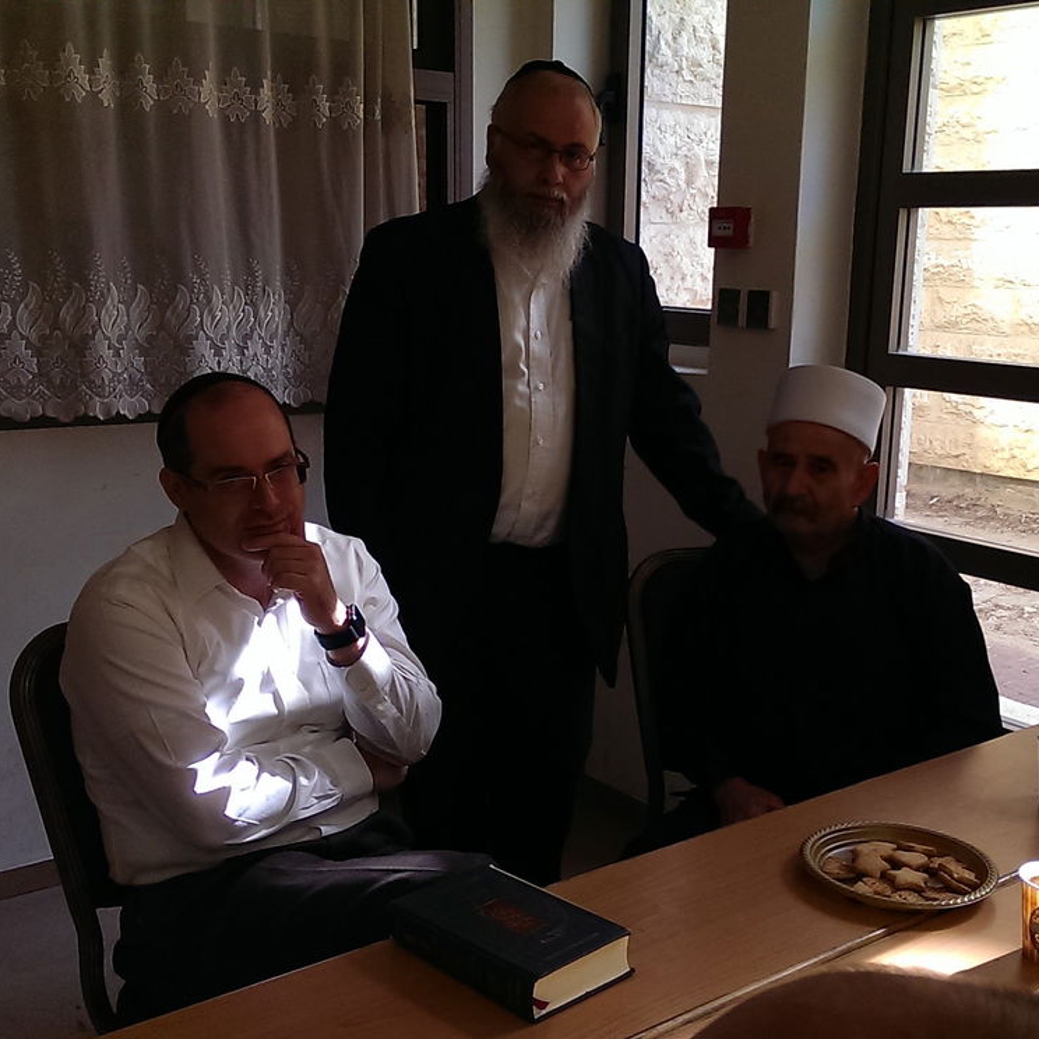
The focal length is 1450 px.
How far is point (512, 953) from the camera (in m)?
1.496
